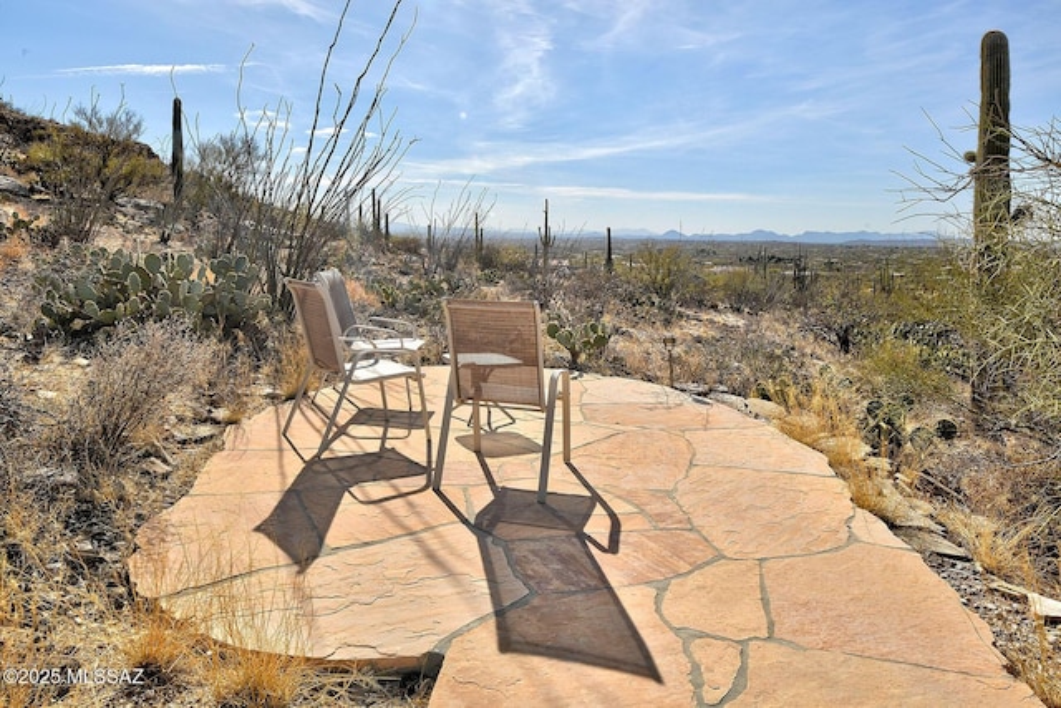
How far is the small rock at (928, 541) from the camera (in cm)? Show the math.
Endpoints: (898, 527), (970, 560)
True span ≈ 36.8 cm
Span in pixels = √((970 - 898)² + (560 - 527)²) = 79 px
Focal length ≈ 690 px
Distance = focal length · true span / span in pixels = 690 · 36.8 / 79 = 321.4 cm
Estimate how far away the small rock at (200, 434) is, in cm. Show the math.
Endpoints: (170, 434), (223, 431)
True span ≈ 34.1 cm
Span in pixels = √((223 - 170)² + (434 - 431)²) = 53 px
Distance = focal length · true span / span in pixels = 690 · 34.1 / 53 = 443.9 cm
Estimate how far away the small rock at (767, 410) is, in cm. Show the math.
Endpoints: (743, 406), (786, 414)
True span ≈ 35.2 cm
Span in pixels = √((786 - 743)² + (414 - 406)²) = 44 px
Distance = focal length · true span / span in pixels = 690 · 35.2 / 44 = 552.0 cm
